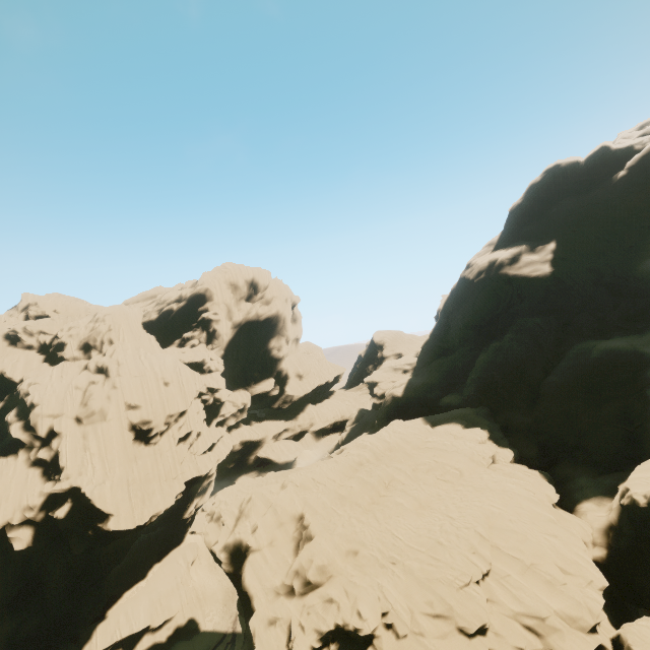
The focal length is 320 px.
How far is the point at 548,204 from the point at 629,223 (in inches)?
412

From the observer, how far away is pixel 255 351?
254 ft

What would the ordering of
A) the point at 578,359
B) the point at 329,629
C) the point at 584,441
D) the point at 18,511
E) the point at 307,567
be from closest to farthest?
1. the point at 329,629
2. the point at 307,567
3. the point at 584,441
4. the point at 578,359
5. the point at 18,511

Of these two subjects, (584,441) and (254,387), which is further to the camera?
(254,387)

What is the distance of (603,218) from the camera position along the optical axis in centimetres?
3897

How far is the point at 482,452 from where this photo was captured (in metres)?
28.8

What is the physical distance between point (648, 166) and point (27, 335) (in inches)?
3640

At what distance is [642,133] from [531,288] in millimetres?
33774

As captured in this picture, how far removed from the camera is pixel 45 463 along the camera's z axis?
4038cm

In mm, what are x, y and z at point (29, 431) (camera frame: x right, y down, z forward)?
(-38440, 13828, 42344)

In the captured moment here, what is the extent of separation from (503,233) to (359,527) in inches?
1774

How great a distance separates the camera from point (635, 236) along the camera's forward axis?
36562 millimetres

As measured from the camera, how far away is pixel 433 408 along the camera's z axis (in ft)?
144

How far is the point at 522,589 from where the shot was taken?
58.0 feet

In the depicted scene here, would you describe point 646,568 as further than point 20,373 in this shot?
No

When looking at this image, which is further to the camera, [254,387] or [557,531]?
[254,387]

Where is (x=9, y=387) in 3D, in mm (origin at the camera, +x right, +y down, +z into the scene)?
(-49061, 9717, 50562)

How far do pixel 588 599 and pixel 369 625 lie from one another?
11358mm

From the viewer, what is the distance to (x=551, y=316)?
37750 millimetres

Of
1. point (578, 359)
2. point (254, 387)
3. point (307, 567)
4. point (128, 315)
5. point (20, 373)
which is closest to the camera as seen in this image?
point (307, 567)

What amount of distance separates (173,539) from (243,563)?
36270mm

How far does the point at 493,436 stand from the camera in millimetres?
32188

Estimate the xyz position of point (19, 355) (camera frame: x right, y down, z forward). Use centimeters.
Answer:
(-5030, 511, 5356)
